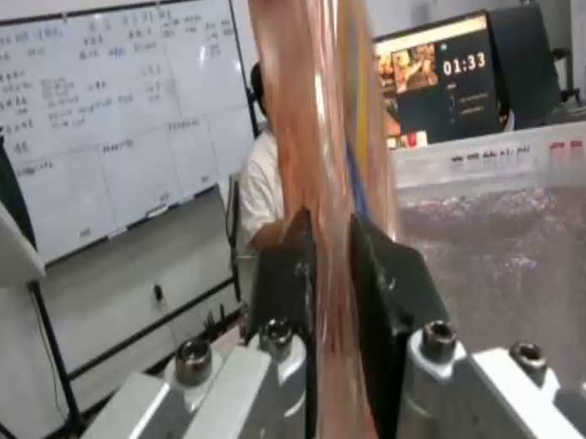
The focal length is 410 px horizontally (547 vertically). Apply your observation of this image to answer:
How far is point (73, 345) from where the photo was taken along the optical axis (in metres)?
2.445

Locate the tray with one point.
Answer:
(306, 92)

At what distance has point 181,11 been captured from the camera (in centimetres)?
278.9

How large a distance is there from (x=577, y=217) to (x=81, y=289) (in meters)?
2.665

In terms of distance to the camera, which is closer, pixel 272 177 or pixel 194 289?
pixel 272 177

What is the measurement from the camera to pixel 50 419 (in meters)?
2.418

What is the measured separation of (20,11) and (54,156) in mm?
604

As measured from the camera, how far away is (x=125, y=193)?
2.537m

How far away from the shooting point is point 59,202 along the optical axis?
7.536ft

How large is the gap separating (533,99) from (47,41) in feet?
7.919

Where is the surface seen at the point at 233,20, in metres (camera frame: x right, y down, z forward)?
(-0.436, -1.094, 3.075)

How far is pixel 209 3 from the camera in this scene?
115.28 inches

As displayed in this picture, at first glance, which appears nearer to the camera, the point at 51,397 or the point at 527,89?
the point at 527,89

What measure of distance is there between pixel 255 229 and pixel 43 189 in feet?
4.133

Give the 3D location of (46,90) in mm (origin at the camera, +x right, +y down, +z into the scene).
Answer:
(-1336, -528, 2263)

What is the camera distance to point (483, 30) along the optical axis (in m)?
1.252

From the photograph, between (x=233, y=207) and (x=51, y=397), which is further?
(x=51, y=397)

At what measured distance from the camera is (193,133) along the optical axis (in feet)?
9.407
